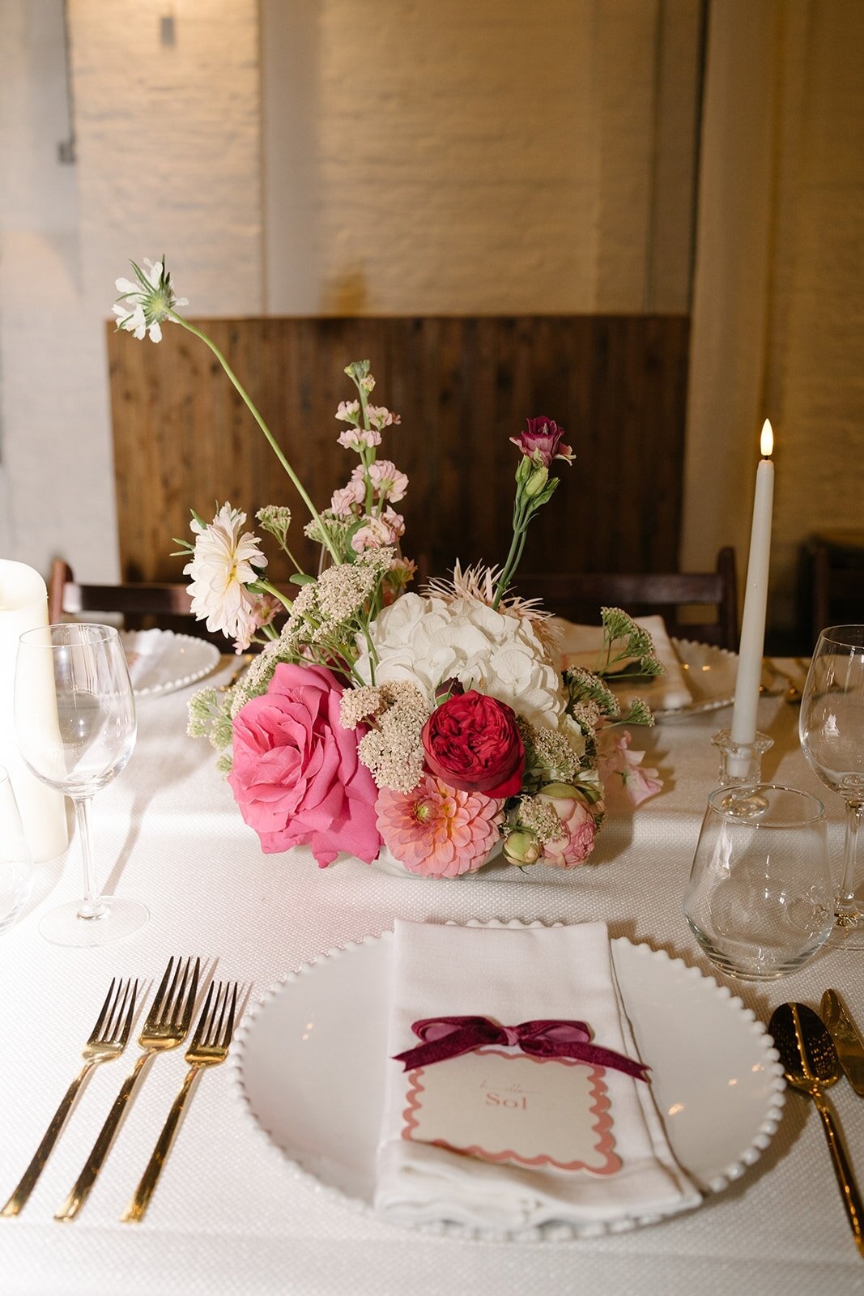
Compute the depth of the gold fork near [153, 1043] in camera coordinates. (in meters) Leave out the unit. 1.008
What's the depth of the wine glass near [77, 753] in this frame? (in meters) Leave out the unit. 1.148
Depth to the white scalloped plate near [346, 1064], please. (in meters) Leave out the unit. 0.974
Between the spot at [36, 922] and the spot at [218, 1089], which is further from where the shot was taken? spot at [36, 922]
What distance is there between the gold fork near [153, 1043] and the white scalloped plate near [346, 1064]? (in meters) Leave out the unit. 0.122
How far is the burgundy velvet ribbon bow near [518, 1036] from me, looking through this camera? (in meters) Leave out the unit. 0.970
